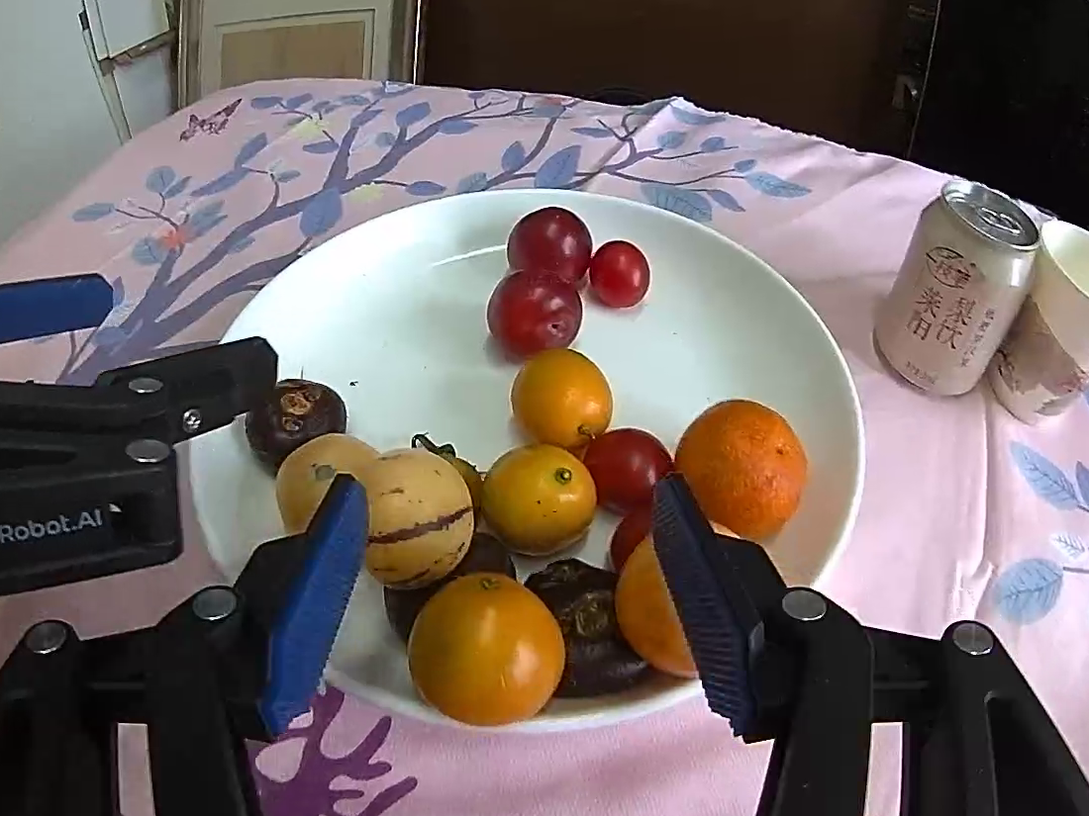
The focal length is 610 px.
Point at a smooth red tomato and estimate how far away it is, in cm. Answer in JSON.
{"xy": [534, 312], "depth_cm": 24.5}
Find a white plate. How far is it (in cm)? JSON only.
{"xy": [379, 316], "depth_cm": 28.5}
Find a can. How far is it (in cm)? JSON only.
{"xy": [962, 285], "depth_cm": 20.7}
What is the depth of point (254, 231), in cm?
35.5
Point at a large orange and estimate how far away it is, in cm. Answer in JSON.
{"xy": [742, 459], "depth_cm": 17.6}
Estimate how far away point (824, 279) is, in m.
0.307
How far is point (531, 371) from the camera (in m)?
0.221
